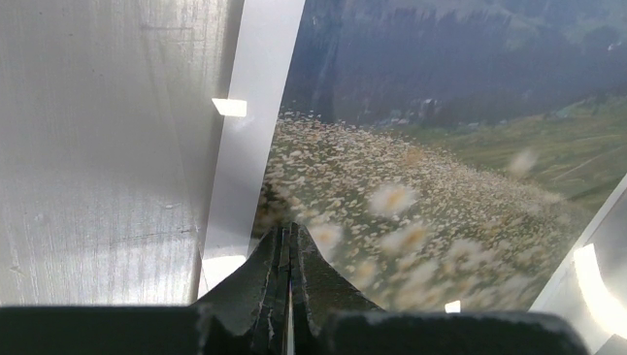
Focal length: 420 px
**Can you tell how far pixel (454, 235) is from the camera? In millimeters, please.**
about 222mm

**Roughly how far is pixel (542, 145) from pixel (574, 318) in the actual scene? In millimeters, please.**
about 277mm

**how far is pixel (538, 256) from pixel (454, 235) in real life
In millimeters, please.**
about 106mm

**Pixel (232, 95) closer than 240mm to the lens?**
yes

